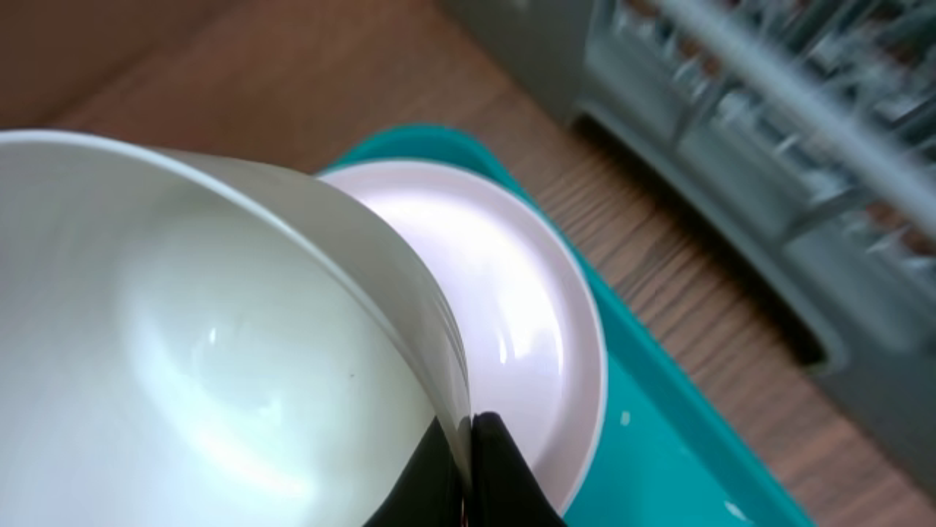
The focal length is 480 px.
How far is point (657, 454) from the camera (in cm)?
20.3
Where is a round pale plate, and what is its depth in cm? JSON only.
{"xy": [495, 255], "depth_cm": 21.5}
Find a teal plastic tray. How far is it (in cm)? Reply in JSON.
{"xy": [677, 475], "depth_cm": 20.1}
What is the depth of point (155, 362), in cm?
11.7
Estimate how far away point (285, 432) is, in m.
0.13
